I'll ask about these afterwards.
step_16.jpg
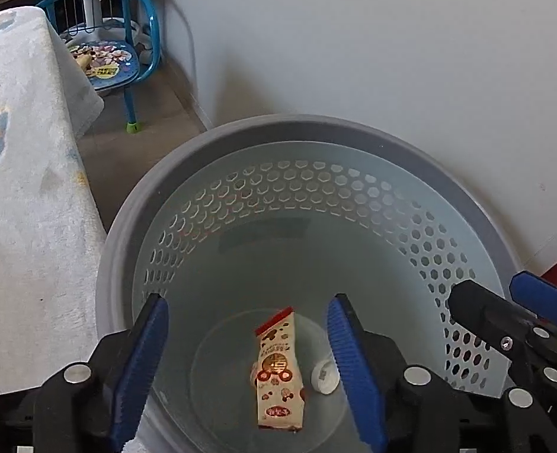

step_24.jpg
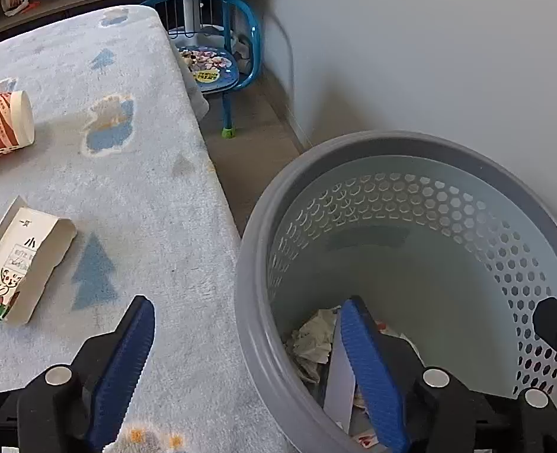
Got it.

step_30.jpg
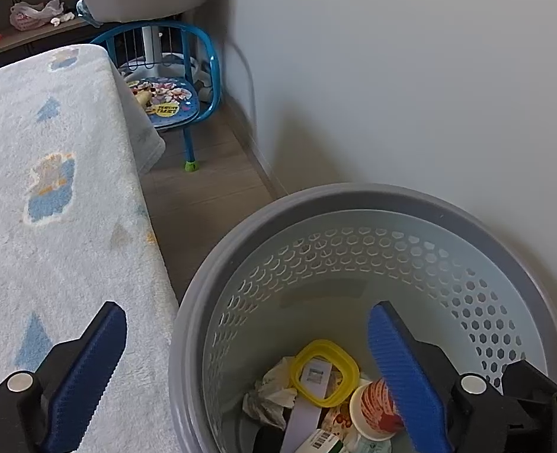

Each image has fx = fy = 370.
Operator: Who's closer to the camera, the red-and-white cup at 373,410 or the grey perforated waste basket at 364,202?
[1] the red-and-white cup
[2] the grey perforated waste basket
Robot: 2
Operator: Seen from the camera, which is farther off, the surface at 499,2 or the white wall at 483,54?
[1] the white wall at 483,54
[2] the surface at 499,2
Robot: 1
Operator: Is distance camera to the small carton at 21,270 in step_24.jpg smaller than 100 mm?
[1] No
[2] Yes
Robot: 1
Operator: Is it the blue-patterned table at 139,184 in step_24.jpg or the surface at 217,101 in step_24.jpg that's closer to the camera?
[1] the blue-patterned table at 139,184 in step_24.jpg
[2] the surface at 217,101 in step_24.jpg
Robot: 1
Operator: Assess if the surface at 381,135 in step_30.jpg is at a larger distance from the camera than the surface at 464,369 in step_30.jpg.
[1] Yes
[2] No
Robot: 1
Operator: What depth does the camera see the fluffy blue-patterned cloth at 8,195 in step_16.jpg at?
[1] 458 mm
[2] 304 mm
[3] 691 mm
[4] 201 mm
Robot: 4
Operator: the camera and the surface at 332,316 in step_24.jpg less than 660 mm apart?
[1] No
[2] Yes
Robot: 2
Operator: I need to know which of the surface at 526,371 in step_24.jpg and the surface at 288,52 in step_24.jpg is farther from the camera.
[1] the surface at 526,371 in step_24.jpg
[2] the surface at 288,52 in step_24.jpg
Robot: 2
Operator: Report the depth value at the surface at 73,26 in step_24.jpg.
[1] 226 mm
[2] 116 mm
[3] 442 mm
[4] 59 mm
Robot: 3
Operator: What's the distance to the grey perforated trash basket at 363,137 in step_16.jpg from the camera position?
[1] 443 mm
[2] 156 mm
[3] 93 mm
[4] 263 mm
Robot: 4
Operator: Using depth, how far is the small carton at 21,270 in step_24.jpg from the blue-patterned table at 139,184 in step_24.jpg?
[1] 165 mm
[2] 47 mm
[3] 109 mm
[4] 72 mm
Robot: 3
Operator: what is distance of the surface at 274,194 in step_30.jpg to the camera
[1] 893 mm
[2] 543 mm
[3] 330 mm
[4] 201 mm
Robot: 1
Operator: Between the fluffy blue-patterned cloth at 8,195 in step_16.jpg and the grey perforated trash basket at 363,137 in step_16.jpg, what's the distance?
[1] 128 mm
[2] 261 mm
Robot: 2
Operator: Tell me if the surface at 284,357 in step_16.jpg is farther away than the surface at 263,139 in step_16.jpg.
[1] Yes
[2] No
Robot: 1
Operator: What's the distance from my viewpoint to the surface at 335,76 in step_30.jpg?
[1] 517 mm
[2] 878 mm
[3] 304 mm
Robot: 1
